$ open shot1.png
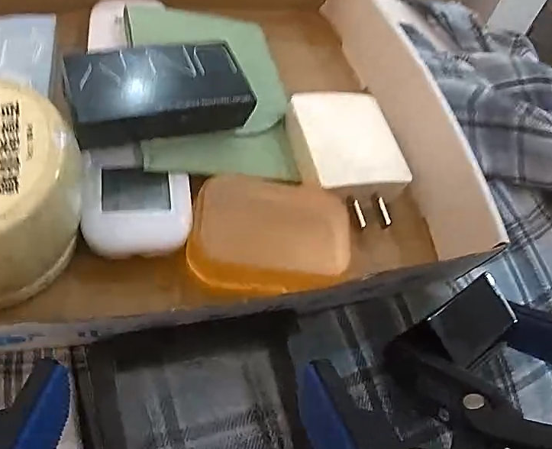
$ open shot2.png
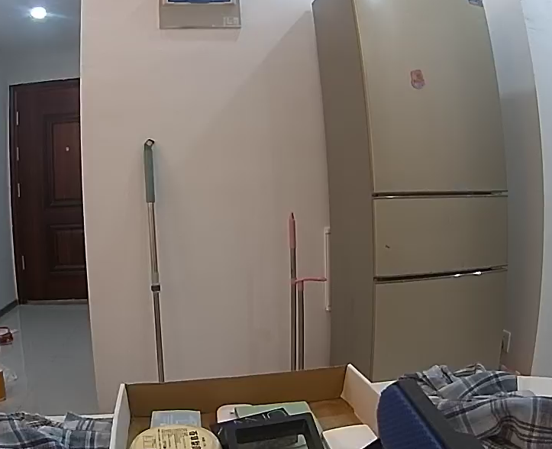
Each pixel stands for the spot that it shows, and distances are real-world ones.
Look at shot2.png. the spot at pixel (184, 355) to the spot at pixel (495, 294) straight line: 1174mm
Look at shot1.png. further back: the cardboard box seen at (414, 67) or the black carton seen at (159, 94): the cardboard box
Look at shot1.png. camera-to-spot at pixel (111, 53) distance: 157mm
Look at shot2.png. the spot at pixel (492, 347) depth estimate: 1499mm
